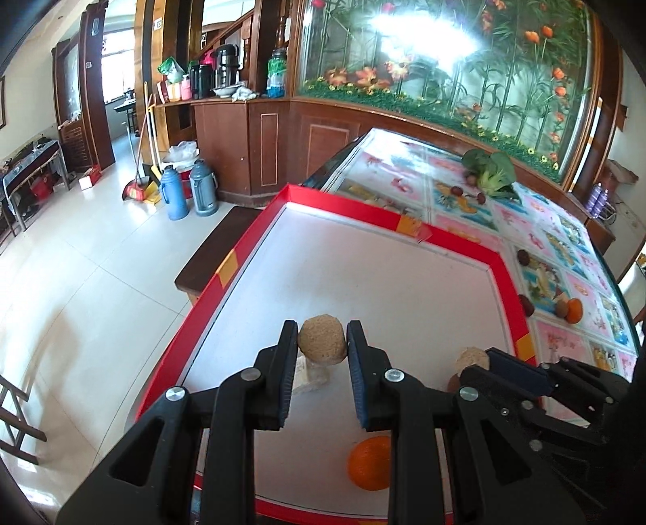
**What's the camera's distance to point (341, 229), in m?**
Looks like 0.254 metres.

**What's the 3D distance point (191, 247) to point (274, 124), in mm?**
Around 850 millimetres.

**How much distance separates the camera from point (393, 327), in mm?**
It's about 180 millimetres away.

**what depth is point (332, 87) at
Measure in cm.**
Somewhere near 111.4 centimetres.

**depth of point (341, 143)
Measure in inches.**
I'd say 50.0 inches.

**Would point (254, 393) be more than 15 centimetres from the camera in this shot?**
no

